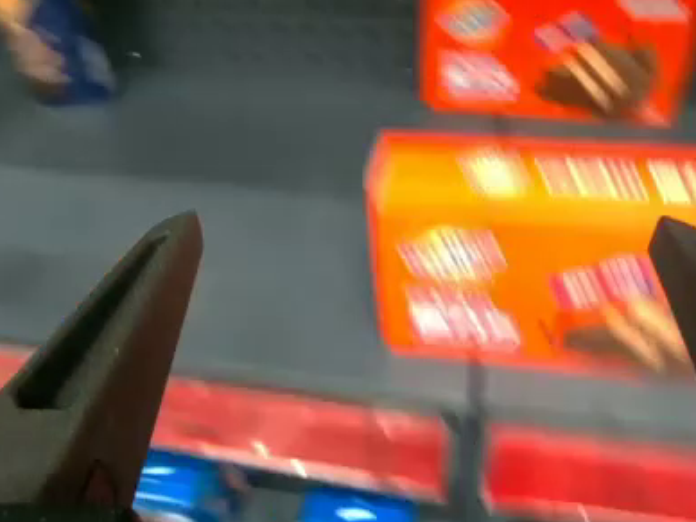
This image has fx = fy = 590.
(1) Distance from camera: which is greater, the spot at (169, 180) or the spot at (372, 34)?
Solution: spot at (372, 34)
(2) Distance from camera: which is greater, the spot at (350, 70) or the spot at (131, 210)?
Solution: spot at (350, 70)
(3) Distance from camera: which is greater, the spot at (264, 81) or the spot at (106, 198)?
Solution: spot at (264, 81)
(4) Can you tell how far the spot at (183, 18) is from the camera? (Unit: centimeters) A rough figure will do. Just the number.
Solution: 51
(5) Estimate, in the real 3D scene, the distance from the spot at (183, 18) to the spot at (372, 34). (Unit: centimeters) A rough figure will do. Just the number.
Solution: 16
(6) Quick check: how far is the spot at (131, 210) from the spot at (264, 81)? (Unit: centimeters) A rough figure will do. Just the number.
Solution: 16
